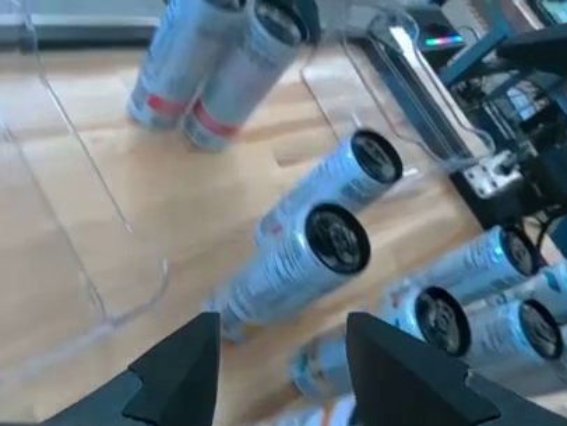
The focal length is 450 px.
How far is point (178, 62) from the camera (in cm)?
38.7
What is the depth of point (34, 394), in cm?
31.3
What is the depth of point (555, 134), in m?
2.468
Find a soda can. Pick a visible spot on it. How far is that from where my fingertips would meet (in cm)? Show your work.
Where the fingertips would meet: at (290, 334), depth ≈ 11.0 cm
Soda can: at (204, 23), depth ≈ 35.5 cm
Ahead = object depth - fingertip depth = 35.5 - 11.0 = 24.5 cm
Right of the fingertips ≈ -4.5 cm
Down from the fingertips ≈ -20.2 cm
Distance = sqrt(ahead^2 + right^2 + down^2) = sqrt(24.5^2 + (-4.5)^2 + (-20.2)^2) = 32.1 cm
